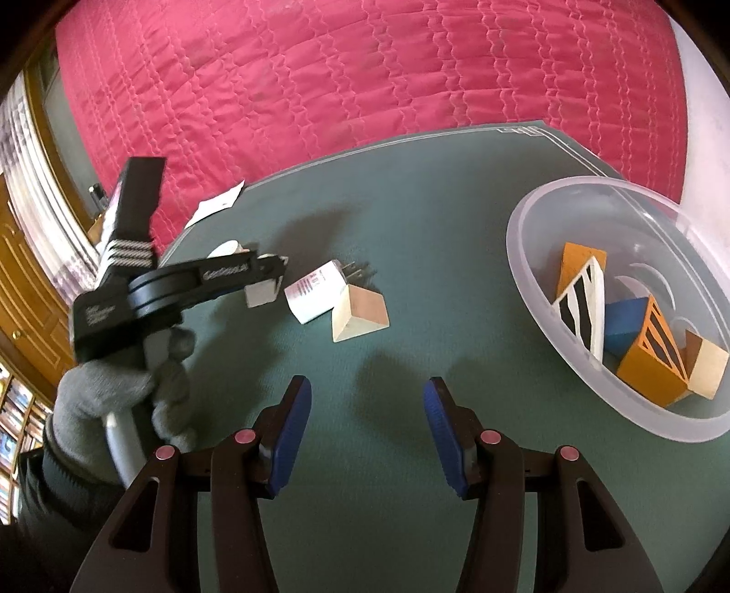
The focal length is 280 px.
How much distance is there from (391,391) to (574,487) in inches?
4.39

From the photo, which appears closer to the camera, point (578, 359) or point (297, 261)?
point (578, 359)

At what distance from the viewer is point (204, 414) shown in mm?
175

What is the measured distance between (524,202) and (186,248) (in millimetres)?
502

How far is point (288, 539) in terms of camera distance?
106 millimetres

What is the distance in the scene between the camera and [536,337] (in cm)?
14.2

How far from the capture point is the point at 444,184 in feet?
0.946

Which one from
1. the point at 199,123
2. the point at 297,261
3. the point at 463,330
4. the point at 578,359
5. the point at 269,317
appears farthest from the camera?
the point at 199,123

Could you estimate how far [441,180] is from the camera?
11.60 inches

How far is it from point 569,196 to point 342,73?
44.6 centimetres

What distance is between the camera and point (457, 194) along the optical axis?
265 mm

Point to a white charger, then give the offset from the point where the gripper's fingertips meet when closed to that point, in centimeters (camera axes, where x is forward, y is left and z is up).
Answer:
(315, 296), offset (6.3, 3.6, 4.5)

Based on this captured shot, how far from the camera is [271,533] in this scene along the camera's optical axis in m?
0.109

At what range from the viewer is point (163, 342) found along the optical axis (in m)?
0.130

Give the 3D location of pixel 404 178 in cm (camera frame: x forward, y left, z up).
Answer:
(32.4, -4.7, 16.3)

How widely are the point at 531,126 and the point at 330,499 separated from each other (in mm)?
586

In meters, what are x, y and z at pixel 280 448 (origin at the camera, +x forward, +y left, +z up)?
(0.072, 0.025, -0.040)

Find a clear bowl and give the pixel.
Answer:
(539, 291)

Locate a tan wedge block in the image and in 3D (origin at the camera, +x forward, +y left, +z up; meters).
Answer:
[357,314], at (0.174, 0.005, -0.003)

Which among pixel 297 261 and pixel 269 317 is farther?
pixel 297 261
